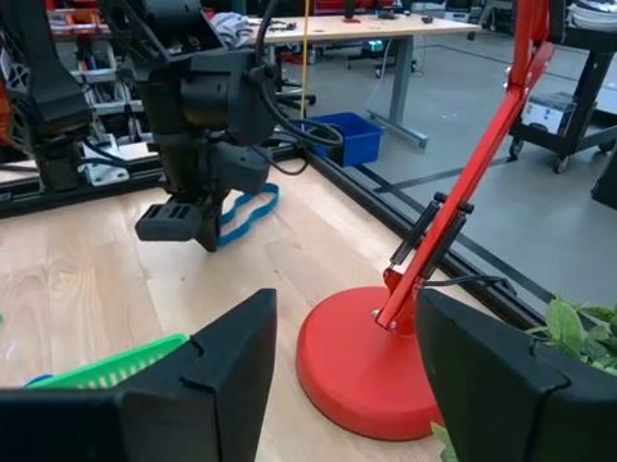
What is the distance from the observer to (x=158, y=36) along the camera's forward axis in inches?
13.52

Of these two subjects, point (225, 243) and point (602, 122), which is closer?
point (225, 243)

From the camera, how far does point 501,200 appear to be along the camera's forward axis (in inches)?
90.19

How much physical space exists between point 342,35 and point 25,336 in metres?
2.290

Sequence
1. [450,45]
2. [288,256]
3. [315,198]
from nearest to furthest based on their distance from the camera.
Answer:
1. [288,256]
2. [315,198]
3. [450,45]

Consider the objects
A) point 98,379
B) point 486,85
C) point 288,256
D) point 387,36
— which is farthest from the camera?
point 486,85

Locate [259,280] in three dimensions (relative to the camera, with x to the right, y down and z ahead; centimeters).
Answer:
(-5.4, 5.4, 45.2)

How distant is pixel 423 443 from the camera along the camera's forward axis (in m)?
0.308

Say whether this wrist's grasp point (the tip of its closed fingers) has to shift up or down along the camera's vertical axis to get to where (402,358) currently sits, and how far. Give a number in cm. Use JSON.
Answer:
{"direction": "down", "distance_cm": 8.5}

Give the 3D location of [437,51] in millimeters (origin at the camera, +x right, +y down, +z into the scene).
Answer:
(1634, -2271, 5259)

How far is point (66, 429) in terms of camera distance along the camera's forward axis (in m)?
0.034

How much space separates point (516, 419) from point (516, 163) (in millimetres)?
2972

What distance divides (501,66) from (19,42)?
5440mm

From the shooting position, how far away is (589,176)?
2573mm

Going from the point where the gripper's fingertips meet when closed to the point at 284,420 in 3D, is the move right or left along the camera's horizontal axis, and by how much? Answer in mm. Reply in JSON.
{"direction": "left", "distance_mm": 28}

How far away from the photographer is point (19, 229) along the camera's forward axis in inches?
20.32

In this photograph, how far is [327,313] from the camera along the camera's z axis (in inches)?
14.79

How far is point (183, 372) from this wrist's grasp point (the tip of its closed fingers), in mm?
55

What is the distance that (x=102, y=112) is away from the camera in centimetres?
197.7

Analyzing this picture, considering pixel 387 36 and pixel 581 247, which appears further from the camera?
pixel 387 36

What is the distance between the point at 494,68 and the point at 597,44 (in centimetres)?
273.5

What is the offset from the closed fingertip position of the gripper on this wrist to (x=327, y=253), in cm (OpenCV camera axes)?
(1.3, 0.8, 38.5)

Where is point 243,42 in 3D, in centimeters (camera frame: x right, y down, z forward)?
(-31.0, -89.5, 196.6)

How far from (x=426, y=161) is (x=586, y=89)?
97.7 centimetres

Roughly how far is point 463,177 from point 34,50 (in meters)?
0.481

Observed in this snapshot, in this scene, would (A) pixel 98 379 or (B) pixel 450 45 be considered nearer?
(A) pixel 98 379

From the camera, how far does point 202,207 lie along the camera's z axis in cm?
41.8
